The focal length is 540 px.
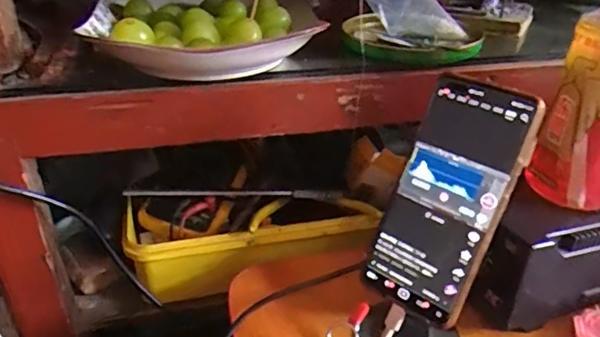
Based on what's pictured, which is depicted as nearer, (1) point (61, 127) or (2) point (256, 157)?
(1) point (61, 127)

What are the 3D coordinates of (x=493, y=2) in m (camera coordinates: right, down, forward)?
(0.213, -0.182, 0.585)

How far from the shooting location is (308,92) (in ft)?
1.48

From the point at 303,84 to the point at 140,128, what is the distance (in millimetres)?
137

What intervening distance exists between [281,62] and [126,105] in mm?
134

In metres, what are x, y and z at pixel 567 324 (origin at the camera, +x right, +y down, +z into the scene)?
(0.215, 0.125, 0.426)

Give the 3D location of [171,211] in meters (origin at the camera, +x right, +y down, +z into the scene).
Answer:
(-0.131, 0.044, 0.549)

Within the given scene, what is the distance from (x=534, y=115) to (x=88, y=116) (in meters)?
0.32

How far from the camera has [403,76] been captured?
0.46m

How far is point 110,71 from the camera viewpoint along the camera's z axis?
0.40 meters

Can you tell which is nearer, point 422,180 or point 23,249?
point 422,180

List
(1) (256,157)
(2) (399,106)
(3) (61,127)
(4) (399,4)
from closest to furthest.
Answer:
1. (3) (61,127)
2. (2) (399,106)
3. (4) (399,4)
4. (1) (256,157)

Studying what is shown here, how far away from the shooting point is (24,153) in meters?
0.41

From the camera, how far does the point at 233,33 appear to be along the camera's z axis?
0.43 metres

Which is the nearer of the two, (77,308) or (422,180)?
(422,180)

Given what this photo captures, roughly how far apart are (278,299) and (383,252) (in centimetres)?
10.5

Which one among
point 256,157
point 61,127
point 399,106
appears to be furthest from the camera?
point 256,157

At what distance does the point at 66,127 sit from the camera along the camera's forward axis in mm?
410

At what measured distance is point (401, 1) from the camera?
52.0 centimetres

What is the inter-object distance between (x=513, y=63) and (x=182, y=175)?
36.5 cm

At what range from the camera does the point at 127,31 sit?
398 mm

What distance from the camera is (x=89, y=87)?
1.343 feet

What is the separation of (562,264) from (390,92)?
0.19m
